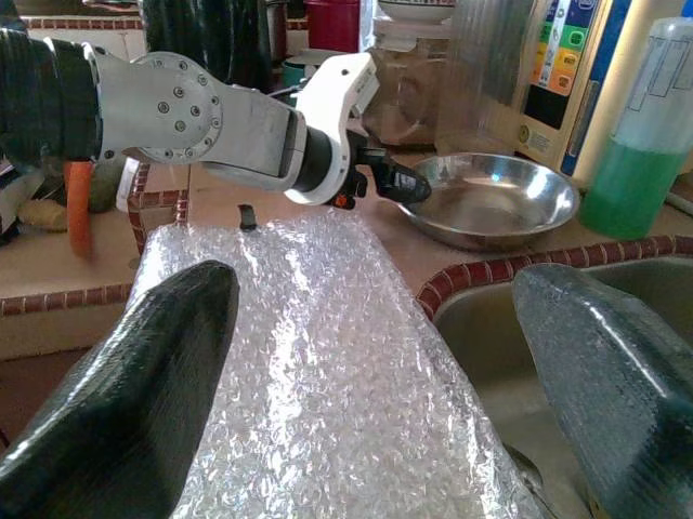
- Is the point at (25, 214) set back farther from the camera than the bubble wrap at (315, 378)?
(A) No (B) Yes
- B
